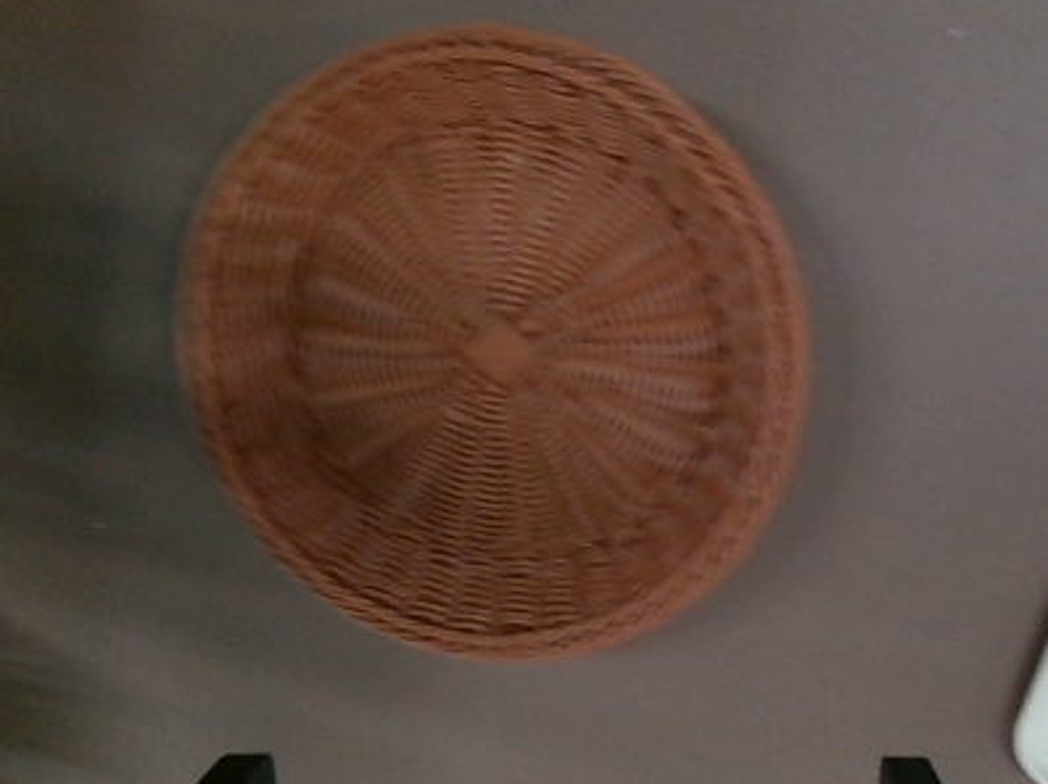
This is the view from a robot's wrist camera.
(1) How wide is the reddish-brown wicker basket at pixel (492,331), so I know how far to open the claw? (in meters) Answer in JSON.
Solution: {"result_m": 0.289}
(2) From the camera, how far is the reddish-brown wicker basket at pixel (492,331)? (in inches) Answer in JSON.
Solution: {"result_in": 19.8}
